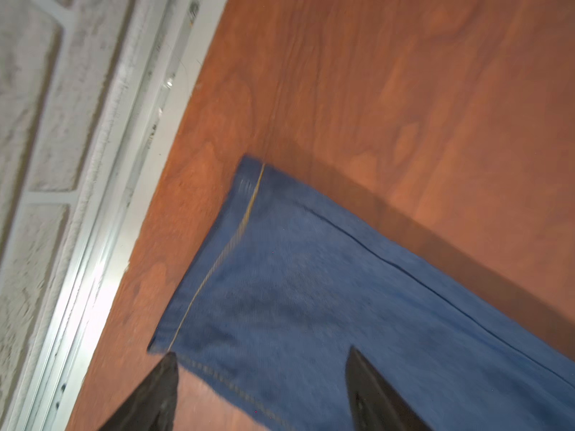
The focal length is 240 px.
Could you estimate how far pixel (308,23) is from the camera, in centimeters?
Roughly 16.8 cm from the viewpoint.

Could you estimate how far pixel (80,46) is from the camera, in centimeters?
Roughly 17.0 cm from the viewpoint.

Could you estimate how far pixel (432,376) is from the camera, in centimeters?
Roughly 17.8 cm from the viewpoint.

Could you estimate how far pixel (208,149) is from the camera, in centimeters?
Roughly 17.3 cm from the viewpoint.

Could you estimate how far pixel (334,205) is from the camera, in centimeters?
Roughly 17.3 cm from the viewpoint.

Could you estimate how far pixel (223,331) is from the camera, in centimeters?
Roughly 17.8 cm from the viewpoint.

